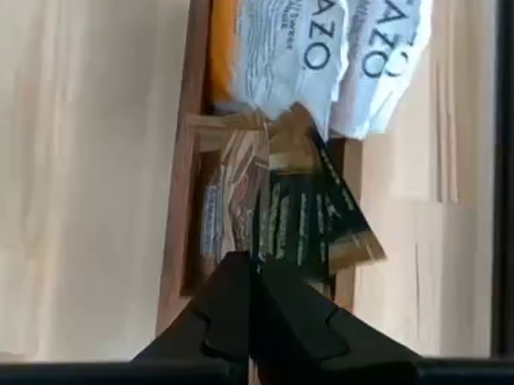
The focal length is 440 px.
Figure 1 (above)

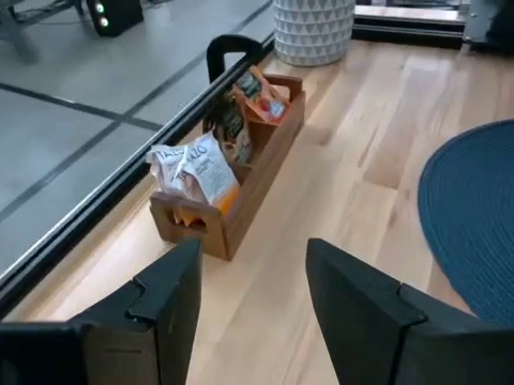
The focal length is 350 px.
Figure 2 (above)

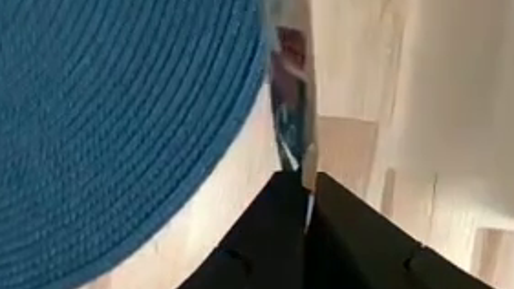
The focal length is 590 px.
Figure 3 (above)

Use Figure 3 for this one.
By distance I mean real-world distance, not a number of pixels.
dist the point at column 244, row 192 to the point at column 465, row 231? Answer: From the point at column 244, row 192 to the point at column 465, row 231 it is 0.106 m.
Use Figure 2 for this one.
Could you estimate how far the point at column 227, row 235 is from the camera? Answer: From where the picture was taken, the point at column 227, row 235 is about 0.306 m away.
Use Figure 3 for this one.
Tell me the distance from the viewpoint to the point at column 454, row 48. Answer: Measured from the camera, the point at column 454, row 48 is 0.271 m away.
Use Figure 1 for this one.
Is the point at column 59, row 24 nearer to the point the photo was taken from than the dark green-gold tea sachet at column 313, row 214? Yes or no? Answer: No
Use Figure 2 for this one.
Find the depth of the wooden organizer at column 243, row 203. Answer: The z-distance from the camera to the wooden organizer at column 243, row 203 is 0.325 m.
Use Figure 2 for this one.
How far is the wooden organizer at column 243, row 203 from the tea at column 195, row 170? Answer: A string stretched from the wooden organizer at column 243, row 203 to the tea at column 195, row 170 would measure 0.054 m.
